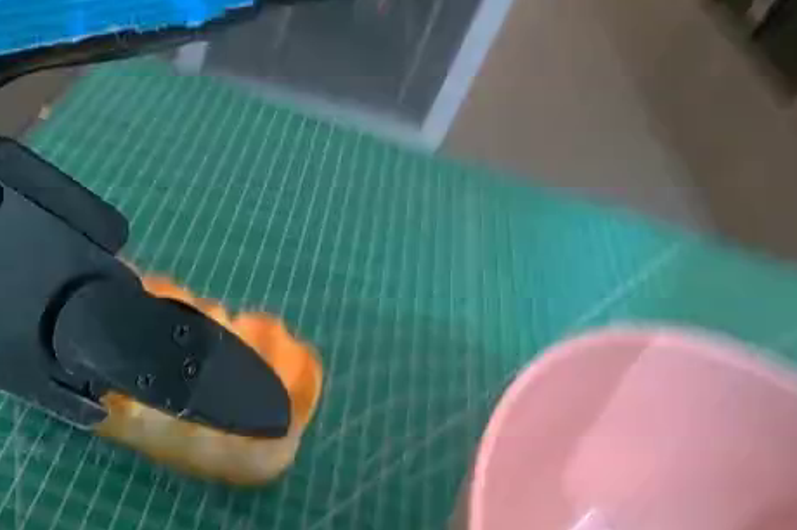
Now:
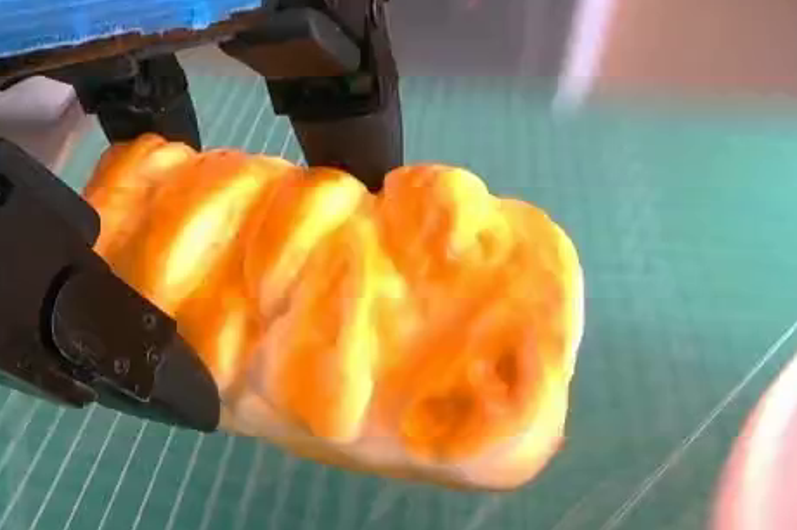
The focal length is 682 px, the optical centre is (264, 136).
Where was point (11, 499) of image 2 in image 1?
hidden
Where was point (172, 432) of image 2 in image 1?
hidden
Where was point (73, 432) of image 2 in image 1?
hidden
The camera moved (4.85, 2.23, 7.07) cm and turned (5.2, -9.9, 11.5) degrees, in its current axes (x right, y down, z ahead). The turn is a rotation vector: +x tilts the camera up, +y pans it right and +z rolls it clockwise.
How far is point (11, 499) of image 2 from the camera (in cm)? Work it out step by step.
Match in image 1: hidden, so can't triangulate
Depth ≈ 20.4 cm
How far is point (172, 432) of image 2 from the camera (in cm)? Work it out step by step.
Match in image 1: hidden, so can't triangulate
Depth ≈ 22.0 cm
